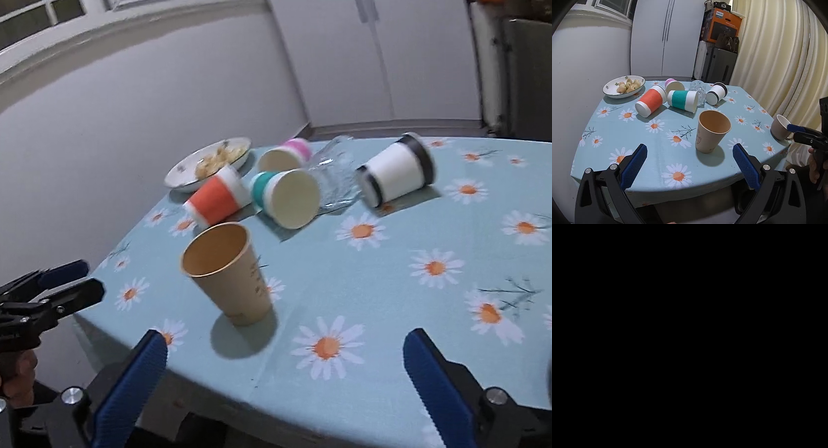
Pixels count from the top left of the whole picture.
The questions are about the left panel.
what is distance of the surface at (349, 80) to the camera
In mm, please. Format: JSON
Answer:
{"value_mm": 1505}
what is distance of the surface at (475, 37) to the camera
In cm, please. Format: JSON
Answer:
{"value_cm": 103.2}
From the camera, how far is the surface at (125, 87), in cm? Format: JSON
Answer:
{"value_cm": 80.0}
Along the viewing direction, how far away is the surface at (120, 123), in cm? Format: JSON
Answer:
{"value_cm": 80.6}
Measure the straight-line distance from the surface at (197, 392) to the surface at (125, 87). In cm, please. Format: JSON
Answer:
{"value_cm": 89.7}
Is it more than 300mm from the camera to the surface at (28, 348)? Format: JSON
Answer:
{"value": false}
